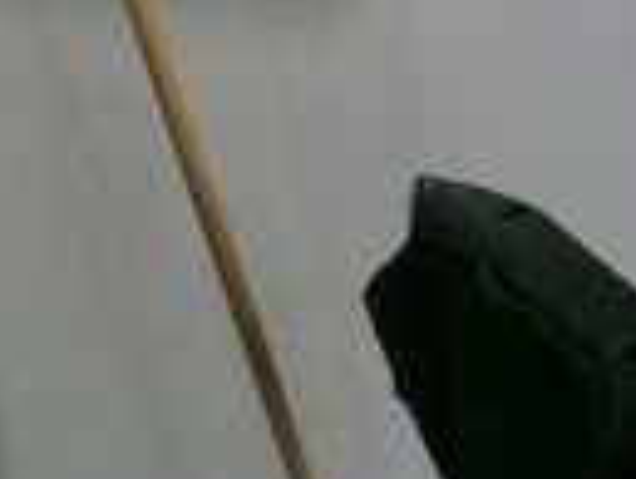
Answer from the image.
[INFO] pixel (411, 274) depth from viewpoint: 0.09 m
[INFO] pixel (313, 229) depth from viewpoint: 0.20 m
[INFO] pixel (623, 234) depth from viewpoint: 0.28 m
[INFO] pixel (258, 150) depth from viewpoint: 0.19 m
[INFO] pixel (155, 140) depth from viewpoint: 0.17 m
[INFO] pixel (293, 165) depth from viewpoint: 0.20 m
